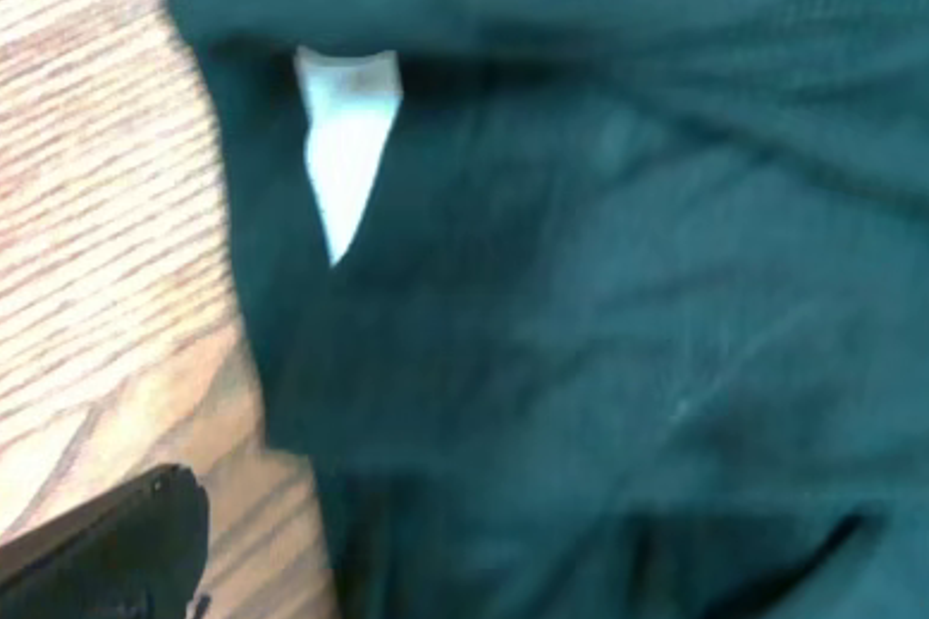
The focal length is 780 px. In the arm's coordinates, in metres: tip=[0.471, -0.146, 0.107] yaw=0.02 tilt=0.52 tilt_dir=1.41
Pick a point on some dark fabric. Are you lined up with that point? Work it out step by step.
Dark fabric: pixel (848, 230)
Where the gripper would land: (533, 387)
Gap right in the image ≈ 0.088 m
Gap up in the image ≈ 0.042 m
Image right, in the arm's axes = (cos(yaw), sin(yaw)) = (cos(0.02), sin(0.02)) = (1.000, 0.020)
Image up, in the arm's axes = (-sin(yaw), cos(yaw)) = (-0.020, 1.000)
Move = gap right × image right + gap up × image up = 0.088 × (1.000, 0.020) + 0.042 × (-0.020, 1.000) = (0.087, 0.044) m
Target = tip + move = (0.471, -0.146) + (0.087, 0.044) = (0.558, -0.102) m
Distance to move = √(0.087² + 0.044²) = 0.097 m
Lined up (within 0.02 m)? 0.097 ≥ 0.02, so no
